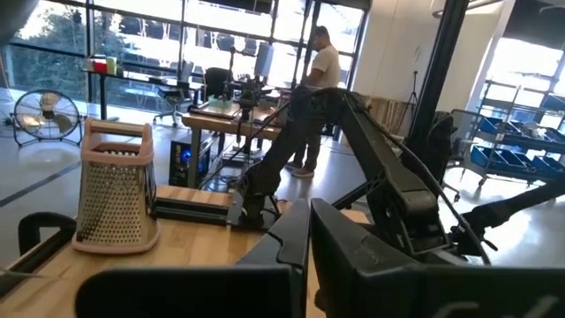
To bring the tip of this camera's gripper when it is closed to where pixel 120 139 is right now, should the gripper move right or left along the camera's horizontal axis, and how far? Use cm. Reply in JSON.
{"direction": "left", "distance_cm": 32.0}

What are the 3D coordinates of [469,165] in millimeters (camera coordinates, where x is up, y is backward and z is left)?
(-50, -3722, -2427)

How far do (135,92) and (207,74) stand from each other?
4.413 ft

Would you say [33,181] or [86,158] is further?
[33,181]

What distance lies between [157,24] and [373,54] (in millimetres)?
3134

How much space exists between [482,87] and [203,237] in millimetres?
4822

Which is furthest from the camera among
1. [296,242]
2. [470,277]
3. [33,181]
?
[33,181]

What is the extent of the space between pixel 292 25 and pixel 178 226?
13.088 ft

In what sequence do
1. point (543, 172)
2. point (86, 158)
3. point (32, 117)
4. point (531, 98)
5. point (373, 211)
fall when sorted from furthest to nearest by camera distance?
1. point (531, 98)
2. point (543, 172)
3. point (32, 117)
4. point (86, 158)
5. point (373, 211)

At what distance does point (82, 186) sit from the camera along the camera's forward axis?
20.73 inches

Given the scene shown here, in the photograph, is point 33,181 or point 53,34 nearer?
point 33,181

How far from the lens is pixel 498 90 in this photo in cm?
415.0

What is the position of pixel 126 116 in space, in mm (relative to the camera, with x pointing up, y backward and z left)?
(636, -3962, 2197)

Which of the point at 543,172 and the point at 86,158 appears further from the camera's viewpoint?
the point at 543,172

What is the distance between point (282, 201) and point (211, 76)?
2896mm

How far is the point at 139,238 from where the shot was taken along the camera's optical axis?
568 millimetres

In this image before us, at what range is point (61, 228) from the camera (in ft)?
1.89

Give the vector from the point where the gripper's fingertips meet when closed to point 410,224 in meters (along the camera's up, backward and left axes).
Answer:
(-0.056, -0.228, -0.140)

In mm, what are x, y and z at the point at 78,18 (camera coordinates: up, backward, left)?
(1924, -3787, 2761)

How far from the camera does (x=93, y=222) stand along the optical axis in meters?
0.55

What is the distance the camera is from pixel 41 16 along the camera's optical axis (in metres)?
3.73

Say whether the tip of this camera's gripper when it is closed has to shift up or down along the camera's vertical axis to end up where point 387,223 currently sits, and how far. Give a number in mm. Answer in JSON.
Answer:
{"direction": "down", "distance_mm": 55}

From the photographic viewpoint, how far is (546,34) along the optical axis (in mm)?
4094

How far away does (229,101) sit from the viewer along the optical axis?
247.0cm

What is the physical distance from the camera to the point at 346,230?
0.07m

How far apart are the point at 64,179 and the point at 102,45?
2.30 meters

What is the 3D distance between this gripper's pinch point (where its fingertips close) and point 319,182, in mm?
3281
